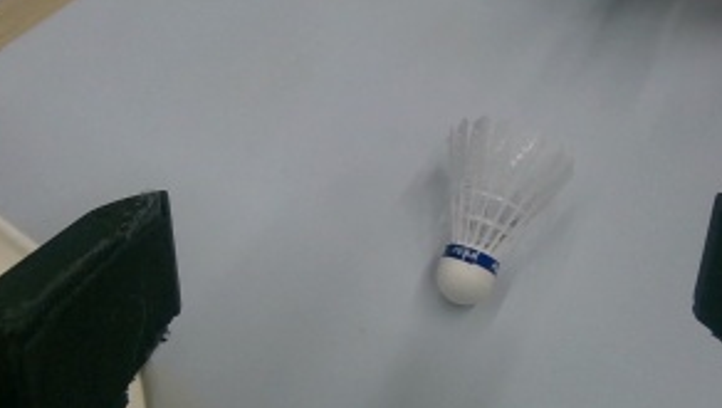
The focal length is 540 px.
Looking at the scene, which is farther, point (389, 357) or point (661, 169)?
point (661, 169)

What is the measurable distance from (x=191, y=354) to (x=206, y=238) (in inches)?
2.46

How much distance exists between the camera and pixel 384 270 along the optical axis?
0.268 m

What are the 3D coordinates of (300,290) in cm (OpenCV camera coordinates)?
(-2.9, 4.2, 26.6)

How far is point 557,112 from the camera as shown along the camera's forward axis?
0.320 m

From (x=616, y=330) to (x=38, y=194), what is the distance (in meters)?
0.317

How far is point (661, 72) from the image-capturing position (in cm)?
33.2

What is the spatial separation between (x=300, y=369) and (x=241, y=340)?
0.032 meters

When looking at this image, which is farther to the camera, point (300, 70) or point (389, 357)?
point (300, 70)

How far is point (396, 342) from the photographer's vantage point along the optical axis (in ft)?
0.807

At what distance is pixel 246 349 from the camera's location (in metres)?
0.250

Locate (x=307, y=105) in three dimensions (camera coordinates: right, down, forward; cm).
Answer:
(-3.3, -6.3, 34.1)

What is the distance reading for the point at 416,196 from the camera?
293 mm

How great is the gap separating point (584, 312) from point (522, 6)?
24.1cm

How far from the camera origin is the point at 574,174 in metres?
0.292

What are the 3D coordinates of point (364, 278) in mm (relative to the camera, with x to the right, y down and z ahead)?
(2, 36, 266)

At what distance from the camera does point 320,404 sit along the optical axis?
0.234 m

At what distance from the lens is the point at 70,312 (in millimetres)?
63

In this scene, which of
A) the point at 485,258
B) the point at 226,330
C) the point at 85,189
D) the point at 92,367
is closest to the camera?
the point at 92,367

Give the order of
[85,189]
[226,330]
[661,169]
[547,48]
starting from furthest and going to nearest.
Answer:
[547,48], [85,189], [661,169], [226,330]

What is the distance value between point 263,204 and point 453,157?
108mm

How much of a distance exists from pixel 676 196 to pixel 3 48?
46.4 cm

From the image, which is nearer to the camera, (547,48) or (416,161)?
(416,161)
